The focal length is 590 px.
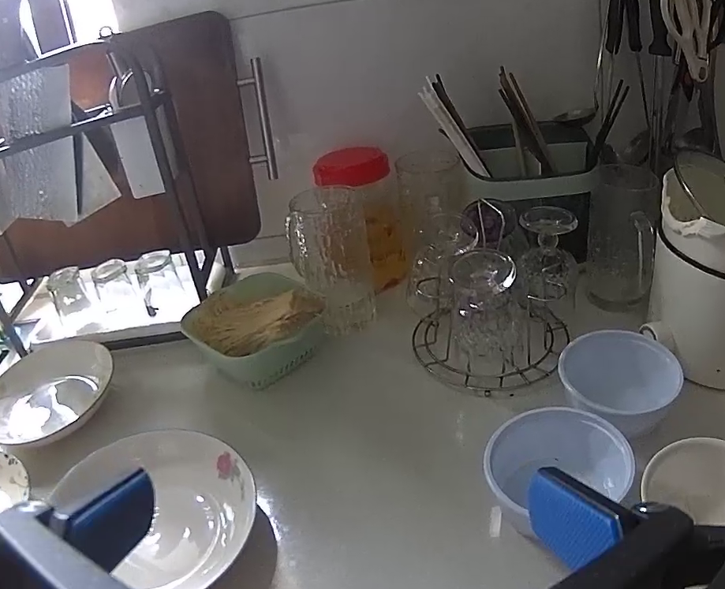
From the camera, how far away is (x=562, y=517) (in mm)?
106

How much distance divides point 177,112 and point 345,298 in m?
0.304

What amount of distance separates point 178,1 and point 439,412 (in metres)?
0.573

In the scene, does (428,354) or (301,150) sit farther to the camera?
(301,150)

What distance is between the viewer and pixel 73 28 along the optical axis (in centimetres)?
66.8

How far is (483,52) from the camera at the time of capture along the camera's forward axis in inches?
26.39

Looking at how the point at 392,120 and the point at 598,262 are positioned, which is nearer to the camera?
the point at 598,262

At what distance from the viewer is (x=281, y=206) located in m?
0.739

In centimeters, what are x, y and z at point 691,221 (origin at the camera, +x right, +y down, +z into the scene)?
(29.3, -6.9, 45.7)

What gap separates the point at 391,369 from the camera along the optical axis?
601 mm

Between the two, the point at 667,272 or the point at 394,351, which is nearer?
the point at 667,272

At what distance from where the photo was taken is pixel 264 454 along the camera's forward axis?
0.519 m

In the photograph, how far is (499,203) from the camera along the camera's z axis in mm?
590

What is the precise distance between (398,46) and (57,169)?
1.400 ft

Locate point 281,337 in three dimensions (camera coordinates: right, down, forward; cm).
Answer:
(-7.9, 4.1, 55.9)

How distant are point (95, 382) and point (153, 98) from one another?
1.101 ft

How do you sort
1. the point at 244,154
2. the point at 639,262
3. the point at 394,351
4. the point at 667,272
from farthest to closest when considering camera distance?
the point at 244,154
the point at 394,351
the point at 639,262
the point at 667,272

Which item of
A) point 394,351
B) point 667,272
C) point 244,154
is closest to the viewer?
point 667,272

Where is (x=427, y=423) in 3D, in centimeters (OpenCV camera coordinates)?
(6.1, 11.9, 52.9)

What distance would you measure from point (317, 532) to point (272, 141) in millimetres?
476

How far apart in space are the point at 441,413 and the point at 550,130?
0.390 m

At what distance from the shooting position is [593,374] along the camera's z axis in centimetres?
52.5

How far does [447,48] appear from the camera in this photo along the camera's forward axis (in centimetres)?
66.9
